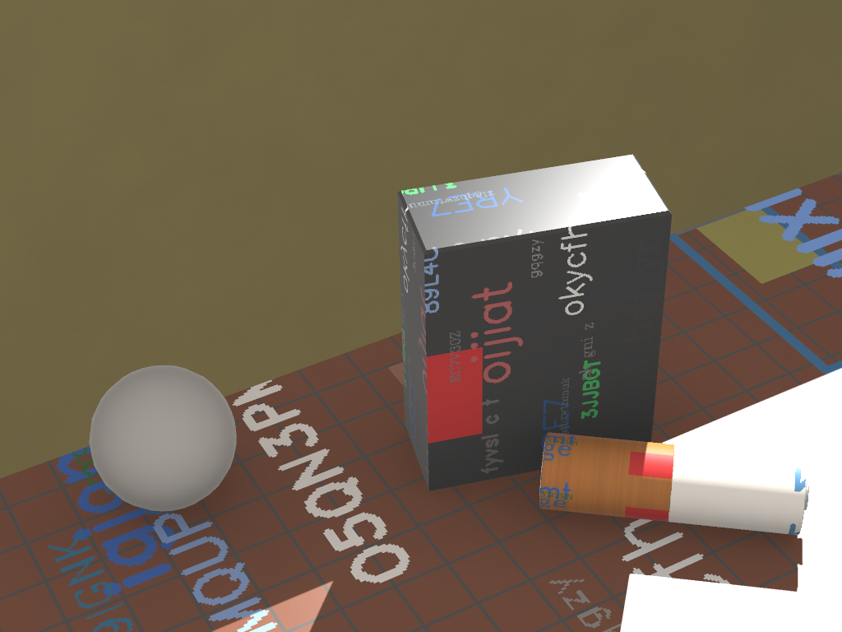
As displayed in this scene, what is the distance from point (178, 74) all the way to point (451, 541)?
0.261 metres

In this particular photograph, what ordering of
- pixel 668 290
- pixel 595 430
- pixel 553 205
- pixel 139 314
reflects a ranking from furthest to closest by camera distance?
pixel 139 314 → pixel 668 290 → pixel 595 430 → pixel 553 205

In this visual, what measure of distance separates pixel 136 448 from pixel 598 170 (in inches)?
5.59

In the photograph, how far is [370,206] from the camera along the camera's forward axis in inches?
28.84

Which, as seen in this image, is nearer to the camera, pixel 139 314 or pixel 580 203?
pixel 580 203

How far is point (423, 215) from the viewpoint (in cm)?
43.5

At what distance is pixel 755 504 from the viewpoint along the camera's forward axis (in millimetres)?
449

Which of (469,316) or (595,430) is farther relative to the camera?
(595,430)

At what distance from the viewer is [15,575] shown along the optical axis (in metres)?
0.454

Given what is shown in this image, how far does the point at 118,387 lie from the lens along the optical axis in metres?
0.457

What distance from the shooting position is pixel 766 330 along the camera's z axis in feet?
1.733

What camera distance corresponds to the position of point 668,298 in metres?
0.542

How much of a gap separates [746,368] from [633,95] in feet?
0.934

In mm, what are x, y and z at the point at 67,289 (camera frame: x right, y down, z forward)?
(-141, -11, 677)

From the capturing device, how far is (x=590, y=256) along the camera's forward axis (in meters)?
0.437

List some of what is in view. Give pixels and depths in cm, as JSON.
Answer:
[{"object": "ball", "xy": [163, 438], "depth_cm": 44.6}, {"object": "box", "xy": [529, 313], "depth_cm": 44.4}]

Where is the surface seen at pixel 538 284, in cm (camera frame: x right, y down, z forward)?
(3.0, -0.8, 43.8)
